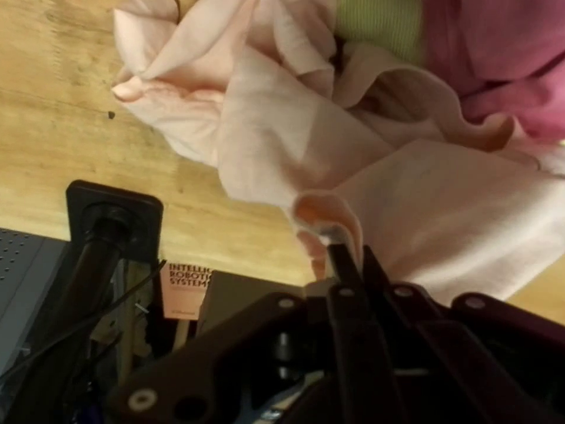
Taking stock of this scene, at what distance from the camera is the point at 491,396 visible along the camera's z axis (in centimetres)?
7.9

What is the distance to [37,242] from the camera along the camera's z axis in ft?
3.429

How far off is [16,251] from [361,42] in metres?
1.041

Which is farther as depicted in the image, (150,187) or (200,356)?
(150,187)

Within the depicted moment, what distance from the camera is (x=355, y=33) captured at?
0.748 feet

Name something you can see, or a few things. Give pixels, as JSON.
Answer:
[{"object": "cream-white cloth", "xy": [293, 136]}]

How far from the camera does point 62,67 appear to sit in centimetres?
27.8

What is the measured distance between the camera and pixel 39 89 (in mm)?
289

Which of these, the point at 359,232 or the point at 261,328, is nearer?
the point at 261,328

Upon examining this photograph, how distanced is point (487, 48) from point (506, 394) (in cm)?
17.0

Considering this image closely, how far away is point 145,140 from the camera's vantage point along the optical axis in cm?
31.5

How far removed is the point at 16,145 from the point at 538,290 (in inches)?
18.67

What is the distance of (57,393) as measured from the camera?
26.0cm

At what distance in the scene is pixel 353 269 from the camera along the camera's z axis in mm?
145

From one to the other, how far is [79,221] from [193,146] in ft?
0.491

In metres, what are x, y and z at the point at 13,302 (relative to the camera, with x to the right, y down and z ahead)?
(-0.588, 0.198, 0.927)

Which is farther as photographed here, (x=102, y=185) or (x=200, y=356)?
(x=102, y=185)

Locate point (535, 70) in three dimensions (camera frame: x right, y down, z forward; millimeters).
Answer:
(115, -64, 200)
